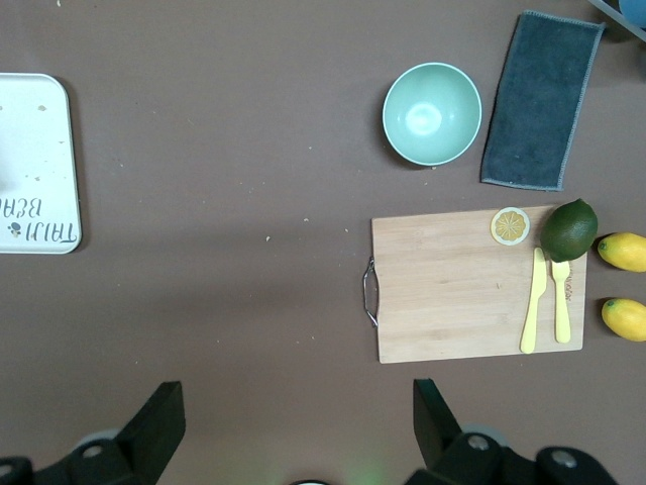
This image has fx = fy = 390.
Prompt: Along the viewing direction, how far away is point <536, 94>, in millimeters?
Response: It's 560 millimeters away.

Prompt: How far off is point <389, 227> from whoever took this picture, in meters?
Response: 0.590 meters or so.

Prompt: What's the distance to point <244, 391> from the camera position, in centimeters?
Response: Roughly 65.7 centimeters.

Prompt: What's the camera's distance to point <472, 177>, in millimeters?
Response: 588 millimeters from the camera.

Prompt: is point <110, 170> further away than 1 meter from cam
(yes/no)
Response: No.

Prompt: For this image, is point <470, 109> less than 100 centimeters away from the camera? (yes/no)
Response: Yes.

